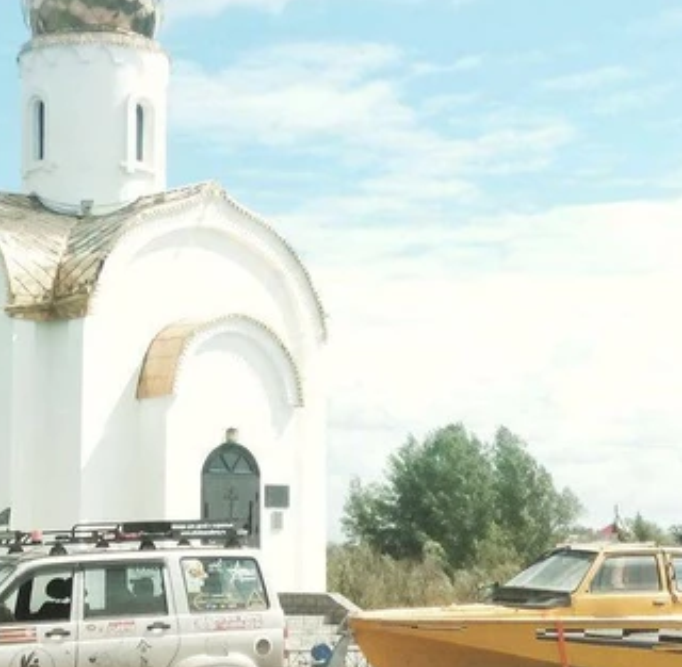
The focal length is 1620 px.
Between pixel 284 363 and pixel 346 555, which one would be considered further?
pixel 346 555

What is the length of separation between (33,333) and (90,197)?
3.95 meters

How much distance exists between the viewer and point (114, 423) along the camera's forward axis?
89.1ft

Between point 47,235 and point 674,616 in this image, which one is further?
point 47,235

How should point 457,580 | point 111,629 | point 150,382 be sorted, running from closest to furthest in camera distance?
point 111,629
point 150,382
point 457,580

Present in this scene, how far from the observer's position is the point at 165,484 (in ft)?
87.6

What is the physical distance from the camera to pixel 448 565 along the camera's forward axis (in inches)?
1929

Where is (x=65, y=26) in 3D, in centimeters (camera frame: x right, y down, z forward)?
(-524, -582, 3105)

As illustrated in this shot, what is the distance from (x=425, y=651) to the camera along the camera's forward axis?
15053mm

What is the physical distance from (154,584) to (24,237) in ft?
50.4

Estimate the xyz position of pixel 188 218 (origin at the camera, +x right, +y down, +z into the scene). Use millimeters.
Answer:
(-2702, -2038, 28875)

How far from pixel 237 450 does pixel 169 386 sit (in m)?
1.77

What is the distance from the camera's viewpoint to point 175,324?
2811 cm

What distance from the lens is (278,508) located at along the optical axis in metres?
27.9

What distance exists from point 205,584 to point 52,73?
18579 mm

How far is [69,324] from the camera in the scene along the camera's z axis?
27187 mm

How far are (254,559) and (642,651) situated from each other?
12.6 feet

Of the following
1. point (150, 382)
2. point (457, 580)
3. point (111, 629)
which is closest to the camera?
point (111, 629)

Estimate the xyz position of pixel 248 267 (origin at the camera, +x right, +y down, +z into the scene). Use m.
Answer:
(-1.70, -1.21, 29.86)

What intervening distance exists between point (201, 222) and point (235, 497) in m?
5.06

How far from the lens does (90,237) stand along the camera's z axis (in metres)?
28.5

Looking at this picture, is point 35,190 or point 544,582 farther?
point 35,190

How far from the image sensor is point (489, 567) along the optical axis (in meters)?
45.6
